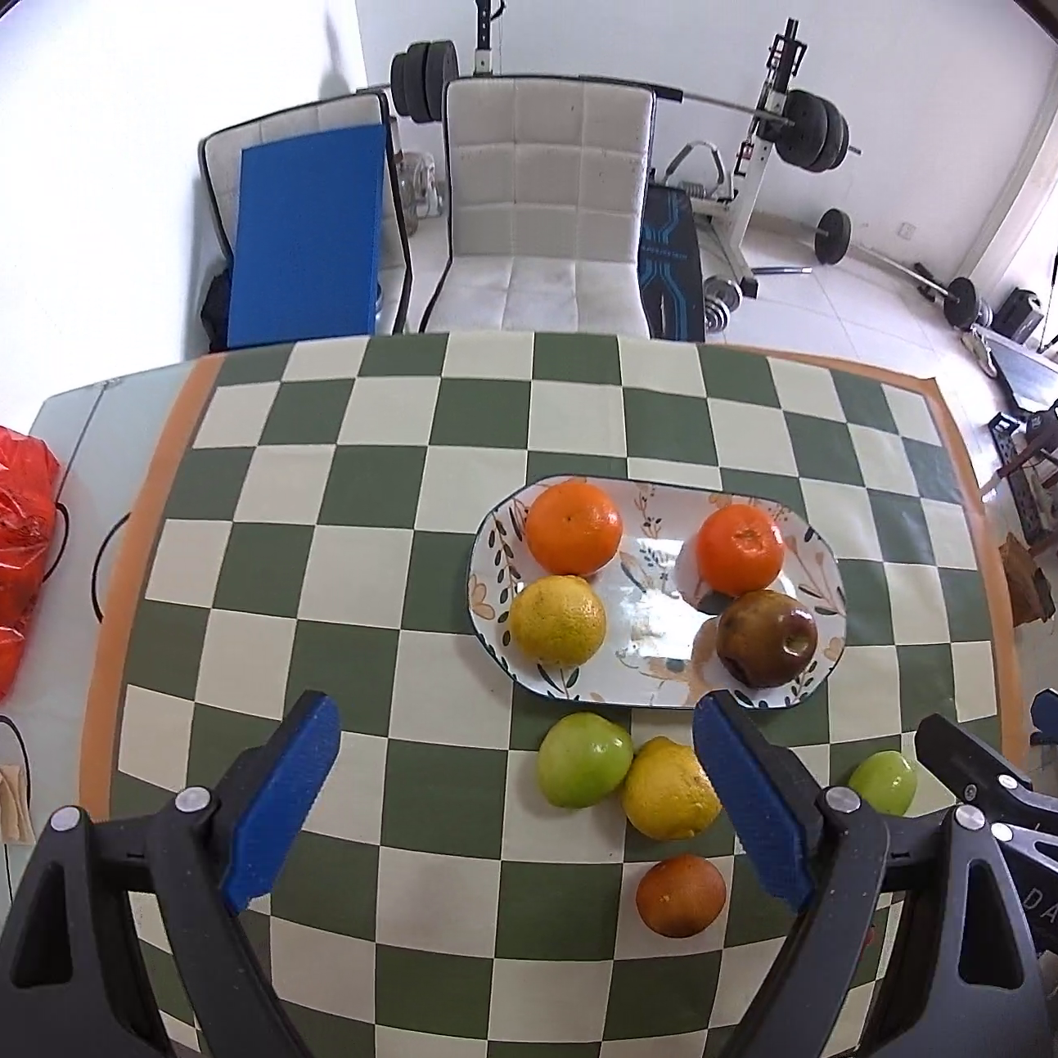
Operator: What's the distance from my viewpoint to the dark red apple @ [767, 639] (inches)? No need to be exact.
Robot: 11
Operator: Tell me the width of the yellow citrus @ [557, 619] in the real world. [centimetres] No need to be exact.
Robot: 6
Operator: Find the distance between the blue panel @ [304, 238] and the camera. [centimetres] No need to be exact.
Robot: 72
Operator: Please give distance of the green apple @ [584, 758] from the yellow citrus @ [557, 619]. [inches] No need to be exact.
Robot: 3
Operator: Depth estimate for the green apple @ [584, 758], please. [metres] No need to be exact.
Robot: 0.26
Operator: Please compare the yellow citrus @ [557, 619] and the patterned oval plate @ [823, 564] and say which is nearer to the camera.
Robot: yellow citrus
